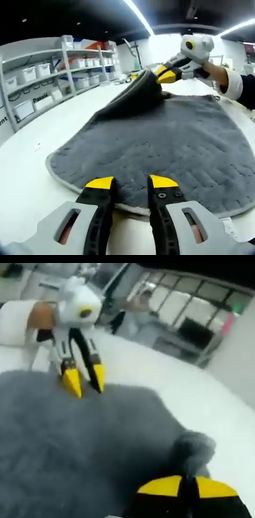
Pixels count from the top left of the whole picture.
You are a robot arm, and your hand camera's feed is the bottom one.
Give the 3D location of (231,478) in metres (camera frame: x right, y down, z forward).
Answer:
(0.178, 0.164, 0.245)

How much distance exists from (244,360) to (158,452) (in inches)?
105.25

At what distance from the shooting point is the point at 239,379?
2272 mm

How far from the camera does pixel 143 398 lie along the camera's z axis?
373 millimetres

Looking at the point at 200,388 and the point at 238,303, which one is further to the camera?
the point at 238,303

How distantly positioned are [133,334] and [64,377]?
242.2cm

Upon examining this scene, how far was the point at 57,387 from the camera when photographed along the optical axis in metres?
0.27

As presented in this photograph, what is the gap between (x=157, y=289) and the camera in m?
5.17

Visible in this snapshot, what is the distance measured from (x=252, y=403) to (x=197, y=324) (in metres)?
2.13

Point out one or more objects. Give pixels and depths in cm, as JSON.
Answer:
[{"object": "towel", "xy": [57, 472], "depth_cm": 15.7}]

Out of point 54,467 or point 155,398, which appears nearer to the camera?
point 54,467

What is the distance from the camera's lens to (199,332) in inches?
129.12

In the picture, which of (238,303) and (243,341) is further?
(238,303)

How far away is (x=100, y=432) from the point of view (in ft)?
0.78

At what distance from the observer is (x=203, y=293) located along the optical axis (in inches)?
143.72

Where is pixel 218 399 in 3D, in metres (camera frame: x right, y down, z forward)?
(0.367, 0.036, 0.636)

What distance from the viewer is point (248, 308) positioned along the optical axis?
2.12 metres

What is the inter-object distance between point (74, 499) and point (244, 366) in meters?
2.80
